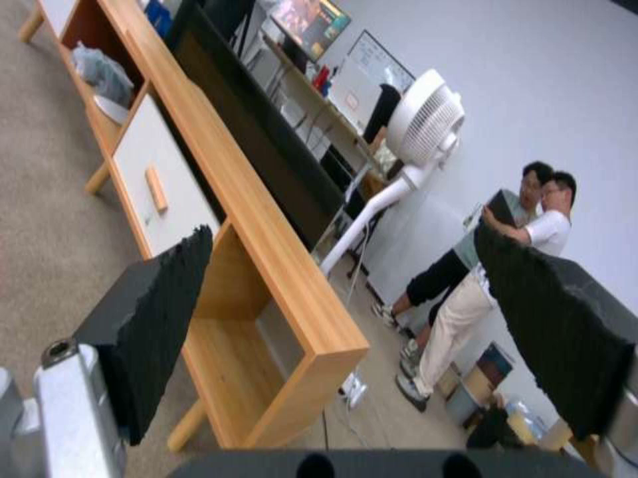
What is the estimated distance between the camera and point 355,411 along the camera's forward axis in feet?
5.031

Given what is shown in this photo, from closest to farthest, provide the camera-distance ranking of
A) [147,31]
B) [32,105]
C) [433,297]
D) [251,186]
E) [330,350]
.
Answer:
[330,350] < [251,186] < [32,105] < [147,31] < [433,297]

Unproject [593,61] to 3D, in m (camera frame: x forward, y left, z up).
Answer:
(3.018, -2.567, 1.257)

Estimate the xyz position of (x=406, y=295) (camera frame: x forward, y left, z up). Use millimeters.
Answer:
(2982, -792, -392)

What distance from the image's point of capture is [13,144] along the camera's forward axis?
3.015ft

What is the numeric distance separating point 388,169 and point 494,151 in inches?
51.82

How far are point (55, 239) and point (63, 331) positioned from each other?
9.15 inches

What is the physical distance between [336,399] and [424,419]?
104.4 centimetres

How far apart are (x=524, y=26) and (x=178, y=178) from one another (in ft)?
12.455

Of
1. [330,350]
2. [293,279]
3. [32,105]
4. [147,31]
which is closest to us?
[330,350]

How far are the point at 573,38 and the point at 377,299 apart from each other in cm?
269.1

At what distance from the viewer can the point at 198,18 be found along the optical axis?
139.6 cm

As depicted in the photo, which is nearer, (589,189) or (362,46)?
(589,189)

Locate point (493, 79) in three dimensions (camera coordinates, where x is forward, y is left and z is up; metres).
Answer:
(3.357, -1.806, 1.252)

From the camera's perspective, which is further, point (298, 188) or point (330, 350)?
point (298, 188)

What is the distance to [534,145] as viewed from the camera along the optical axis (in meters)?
3.141

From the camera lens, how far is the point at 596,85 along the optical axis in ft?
9.815

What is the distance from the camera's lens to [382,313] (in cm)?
309.9

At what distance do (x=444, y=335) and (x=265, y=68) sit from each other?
237.9cm

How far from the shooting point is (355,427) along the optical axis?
1433 mm

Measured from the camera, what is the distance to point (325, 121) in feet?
8.724

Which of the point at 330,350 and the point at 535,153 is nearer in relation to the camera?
the point at 330,350

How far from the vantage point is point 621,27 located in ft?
9.743
